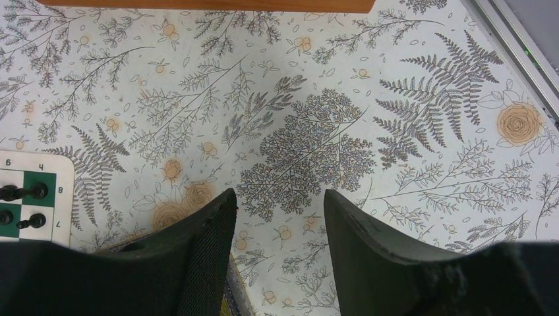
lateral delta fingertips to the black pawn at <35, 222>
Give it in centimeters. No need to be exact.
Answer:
Roughly 26 cm to the left for the black pawn at <35, 222>.
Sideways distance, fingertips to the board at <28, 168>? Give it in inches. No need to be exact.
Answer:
Roughly 11 in to the left for the board at <28, 168>.
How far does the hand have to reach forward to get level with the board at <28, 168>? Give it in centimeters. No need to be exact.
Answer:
11 cm more.
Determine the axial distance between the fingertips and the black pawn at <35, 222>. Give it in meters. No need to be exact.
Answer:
0.06 m more.
